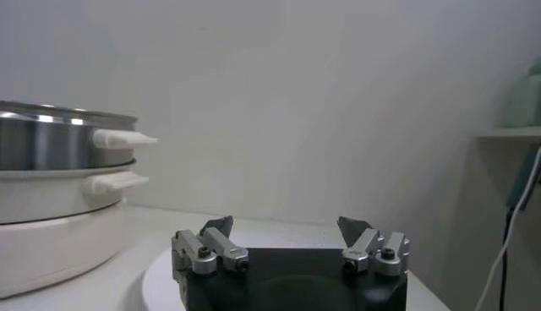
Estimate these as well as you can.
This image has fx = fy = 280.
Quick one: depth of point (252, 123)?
It's 69.9cm away.
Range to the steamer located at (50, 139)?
Estimated at 30.7cm.
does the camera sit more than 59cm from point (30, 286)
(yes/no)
No.
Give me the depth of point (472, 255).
Point (472, 255) sits about 73.2cm away.
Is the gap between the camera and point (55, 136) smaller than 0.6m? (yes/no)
Yes.
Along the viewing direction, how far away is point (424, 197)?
Roughly 71.8cm from the viewpoint.
